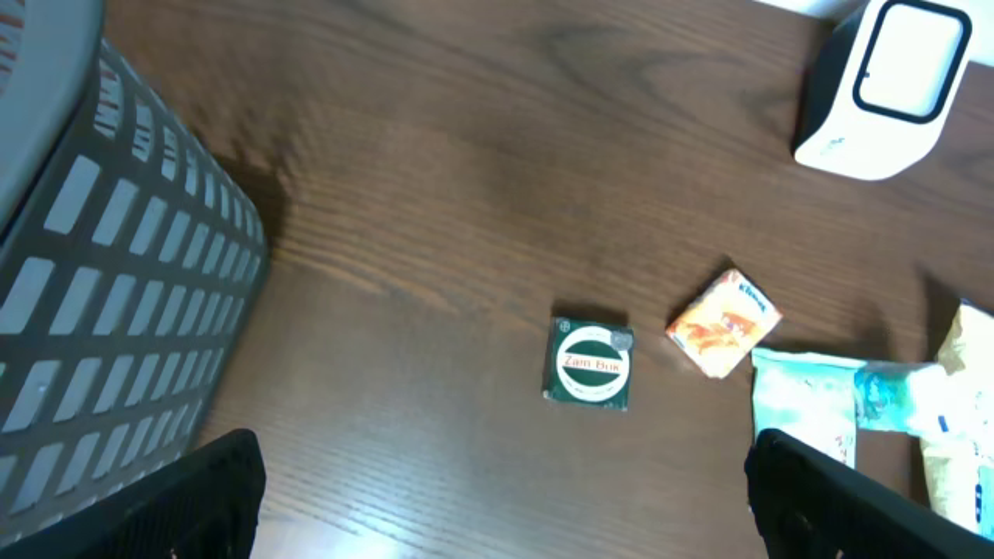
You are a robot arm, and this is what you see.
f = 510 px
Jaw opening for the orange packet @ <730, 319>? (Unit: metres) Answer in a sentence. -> To fit around the orange packet @ <730, 319>, the fingers should spread 0.075 metres.
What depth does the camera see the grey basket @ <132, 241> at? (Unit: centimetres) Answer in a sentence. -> From where the picture was taken, the grey basket @ <132, 241> is about 21.2 centimetres away.
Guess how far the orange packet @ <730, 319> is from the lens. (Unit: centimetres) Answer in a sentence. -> In this image, the depth of the orange packet @ <730, 319> is roughly 38.9 centimetres.
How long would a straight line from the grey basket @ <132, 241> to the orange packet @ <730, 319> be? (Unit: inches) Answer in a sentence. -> From the grey basket @ <132, 241> to the orange packet @ <730, 319> it is 15.0 inches.
